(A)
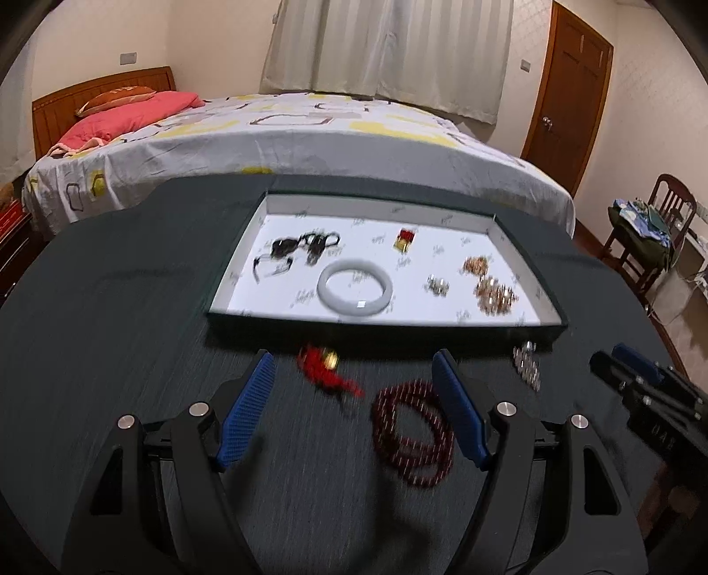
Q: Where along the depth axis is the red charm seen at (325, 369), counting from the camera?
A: 18.4 cm
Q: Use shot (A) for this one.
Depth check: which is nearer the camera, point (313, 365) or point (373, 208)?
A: point (313, 365)
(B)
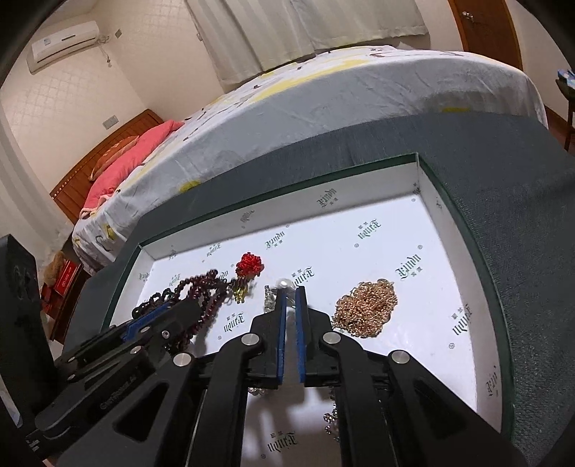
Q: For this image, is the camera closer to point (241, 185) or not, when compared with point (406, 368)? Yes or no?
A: no
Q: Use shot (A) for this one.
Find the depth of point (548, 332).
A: 20.8 cm
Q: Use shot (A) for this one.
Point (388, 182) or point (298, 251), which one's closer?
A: point (298, 251)
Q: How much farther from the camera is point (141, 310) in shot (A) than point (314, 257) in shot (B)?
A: 4.5 cm
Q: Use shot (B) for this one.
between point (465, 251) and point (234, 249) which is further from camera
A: point (234, 249)
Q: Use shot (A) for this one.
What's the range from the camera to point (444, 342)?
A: 20.4 cm
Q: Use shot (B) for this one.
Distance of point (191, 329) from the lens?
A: 14.1 cm
